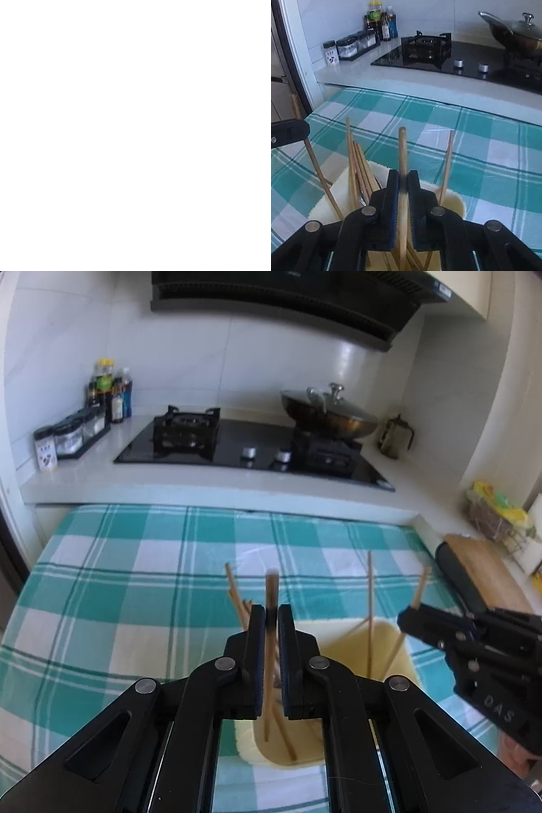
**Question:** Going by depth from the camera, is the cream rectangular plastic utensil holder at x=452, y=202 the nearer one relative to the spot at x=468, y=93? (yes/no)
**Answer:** yes

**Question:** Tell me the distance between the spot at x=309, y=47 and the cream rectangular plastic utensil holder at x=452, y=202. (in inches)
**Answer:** 30.4 in

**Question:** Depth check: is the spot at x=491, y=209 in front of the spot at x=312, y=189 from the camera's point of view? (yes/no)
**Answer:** yes

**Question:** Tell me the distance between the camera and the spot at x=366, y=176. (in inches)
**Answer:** 9.0 in

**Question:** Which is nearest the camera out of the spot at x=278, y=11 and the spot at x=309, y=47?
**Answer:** the spot at x=278, y=11

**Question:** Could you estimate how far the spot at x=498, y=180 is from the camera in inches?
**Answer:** 13.2 in

